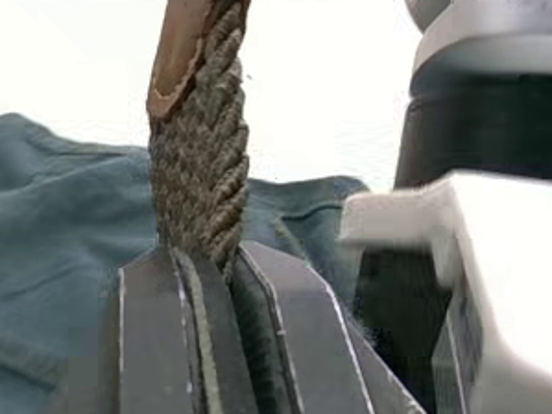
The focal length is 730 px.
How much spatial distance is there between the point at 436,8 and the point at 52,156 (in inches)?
11.07

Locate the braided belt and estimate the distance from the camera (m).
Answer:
(200,156), 0.098 m

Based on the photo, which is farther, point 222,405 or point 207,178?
point 207,178

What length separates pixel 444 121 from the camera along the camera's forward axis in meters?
0.153

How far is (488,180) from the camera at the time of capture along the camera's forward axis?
11.2 cm

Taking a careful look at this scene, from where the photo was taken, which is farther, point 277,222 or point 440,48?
point 277,222

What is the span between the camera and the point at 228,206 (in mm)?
90

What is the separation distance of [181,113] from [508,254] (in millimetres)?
48

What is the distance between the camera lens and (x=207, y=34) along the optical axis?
10.0cm

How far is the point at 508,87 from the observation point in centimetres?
14.5

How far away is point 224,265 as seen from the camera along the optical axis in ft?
0.289

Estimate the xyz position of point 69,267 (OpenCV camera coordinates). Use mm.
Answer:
(-93, 26, 315)

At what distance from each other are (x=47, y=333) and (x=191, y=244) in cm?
20.5

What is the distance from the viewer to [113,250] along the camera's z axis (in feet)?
1.074

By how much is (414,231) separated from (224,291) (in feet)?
0.155

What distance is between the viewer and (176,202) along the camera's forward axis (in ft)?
0.339

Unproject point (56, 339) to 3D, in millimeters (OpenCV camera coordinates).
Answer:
(-87, 51, 274)

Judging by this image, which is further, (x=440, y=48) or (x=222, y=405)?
(x=440, y=48)
